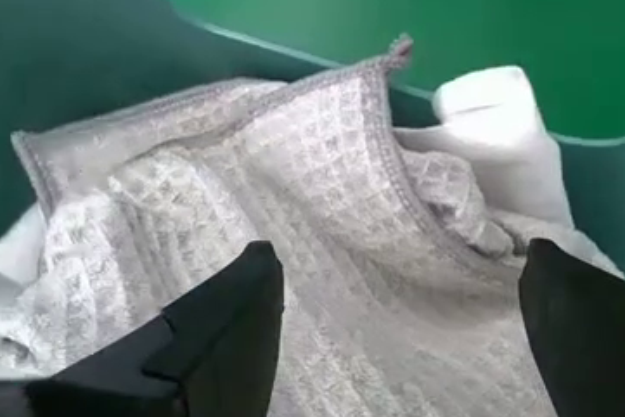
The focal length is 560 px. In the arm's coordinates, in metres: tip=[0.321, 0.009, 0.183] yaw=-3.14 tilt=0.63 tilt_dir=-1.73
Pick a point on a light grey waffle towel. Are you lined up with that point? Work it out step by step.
Light grey waffle towel: pixel (307, 237)
Going straight down, the gripper lands at: (362, 291)
Error right in the image ~ -0.016 m
Error up in the image ~ 0.016 m
Image right, in the arm's axes = (cos(yaw), sin(yaw)) = (cos(-3.14), sin(-3.14)) = (-1.000, -0.002)
Image up, in the arm's axes = (-sin(yaw), cos(yaw)) = (0.002, -1.000)
Move = error right * image right + error up * image up = -0.016 * (-1.000, -0.002) + 0.016 * (0.002, -1.000) = (0.016, -0.016) m
Target = tip + move = (0.321, 0.009) + (0.016, -0.016) = (0.337, -0.007) m
Distance to move = sqrt(0.016**2 + (-0.016)**2) = 0.023 m
Lined up (within 0.02 m)? 0.023 >= 0.02, so no
